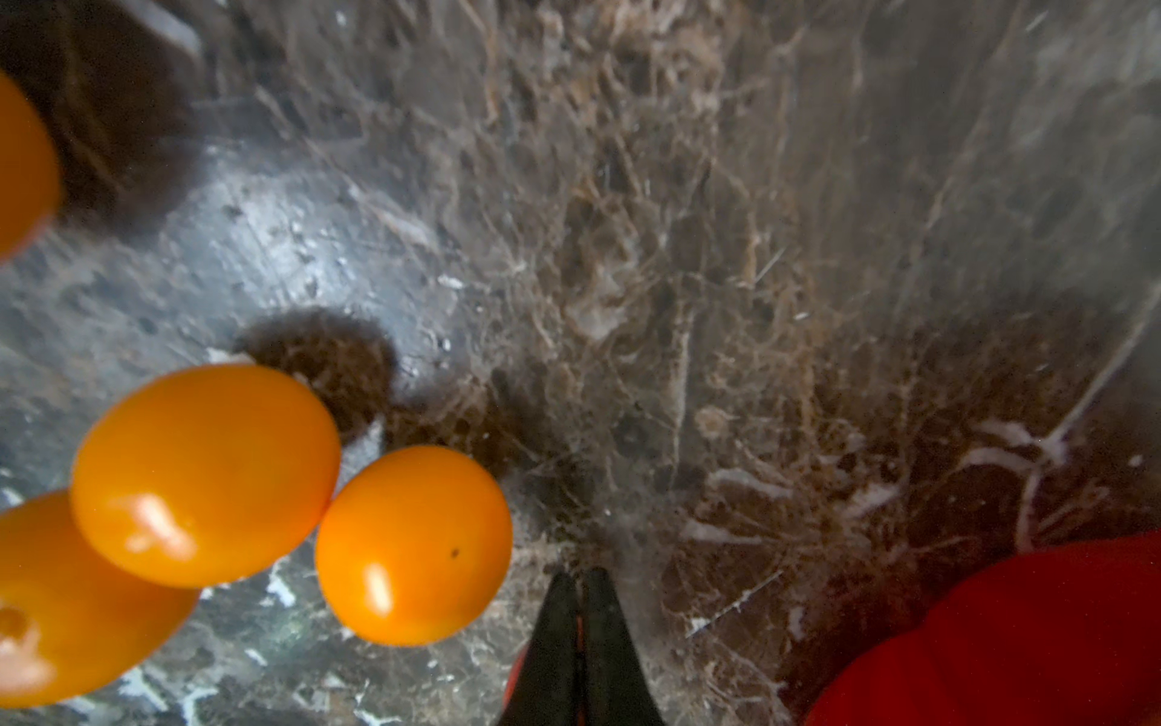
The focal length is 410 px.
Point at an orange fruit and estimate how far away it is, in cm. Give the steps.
Position in the image: (413, 550)
Edge pixels: (365, 468), (464, 626)
Apparent size = sqrt((464 - 365)^2 + (626 - 468)^2) = 186 px
True size: about 3.1 cm
Depth = focal length * true size / apparent size = 410 * 3.1 / 186 = 6.8 cm
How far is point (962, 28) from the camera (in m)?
0.067
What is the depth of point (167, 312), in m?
0.072
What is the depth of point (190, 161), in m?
0.063
